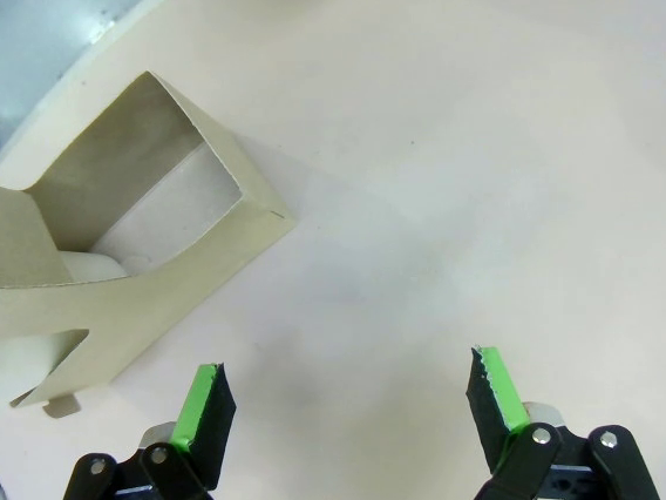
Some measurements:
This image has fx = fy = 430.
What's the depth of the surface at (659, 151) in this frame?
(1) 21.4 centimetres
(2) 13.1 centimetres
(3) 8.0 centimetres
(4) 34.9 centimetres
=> 1
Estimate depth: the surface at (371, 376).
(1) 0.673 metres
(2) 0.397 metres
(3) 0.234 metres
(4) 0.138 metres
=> 3
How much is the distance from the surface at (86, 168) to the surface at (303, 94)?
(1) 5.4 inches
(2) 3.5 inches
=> 1
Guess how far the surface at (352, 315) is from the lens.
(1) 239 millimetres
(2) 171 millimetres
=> 1
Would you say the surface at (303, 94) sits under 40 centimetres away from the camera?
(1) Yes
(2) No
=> 1
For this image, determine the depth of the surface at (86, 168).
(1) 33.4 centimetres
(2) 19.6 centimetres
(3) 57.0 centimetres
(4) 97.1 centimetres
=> 2
